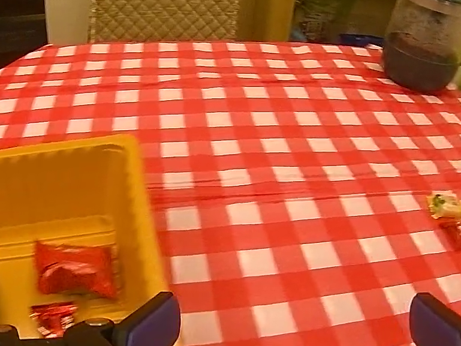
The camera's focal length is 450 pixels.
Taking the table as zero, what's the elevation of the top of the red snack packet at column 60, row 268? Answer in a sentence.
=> Measured up from the table, the highest point of the red snack packet at column 60, row 268 is at 33 millimeters.
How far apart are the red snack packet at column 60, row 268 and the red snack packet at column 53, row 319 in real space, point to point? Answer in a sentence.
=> The Euclidean distance from the red snack packet at column 60, row 268 to the red snack packet at column 53, row 319 measures 37 millimeters.
